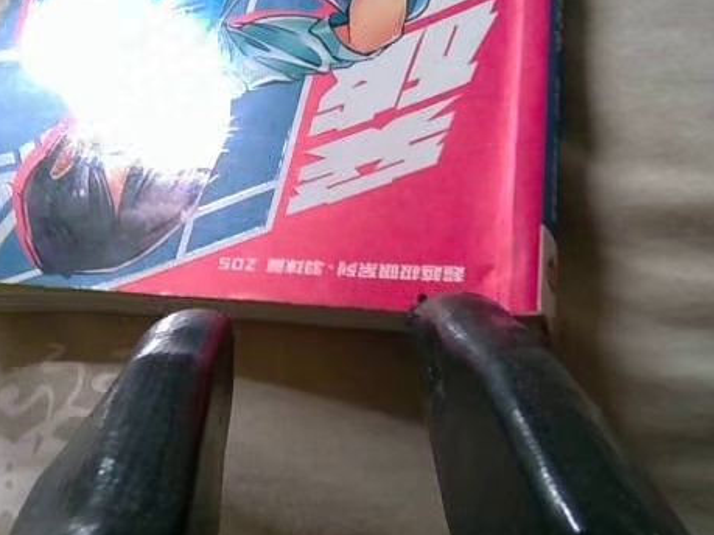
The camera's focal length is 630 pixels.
larger camera distance the spot at [542, 360] or the spot at [515, 235]: the spot at [515, 235]
extra camera distance the spot at [25, 131] compared to the spot at [638, 282]: 1.9 in
d(the spot at [542, 360], the spot at [638, 282]): 1.5 in
viewer distance to the spot at [293, 128]: 5.5 in
